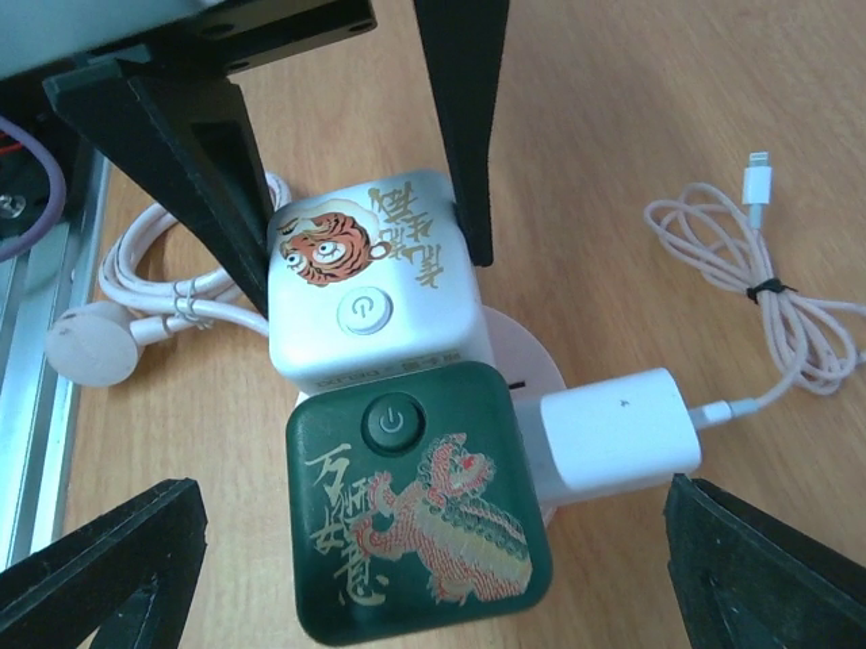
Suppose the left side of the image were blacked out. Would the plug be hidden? No
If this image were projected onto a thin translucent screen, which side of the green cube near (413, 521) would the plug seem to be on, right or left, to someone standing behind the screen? Left
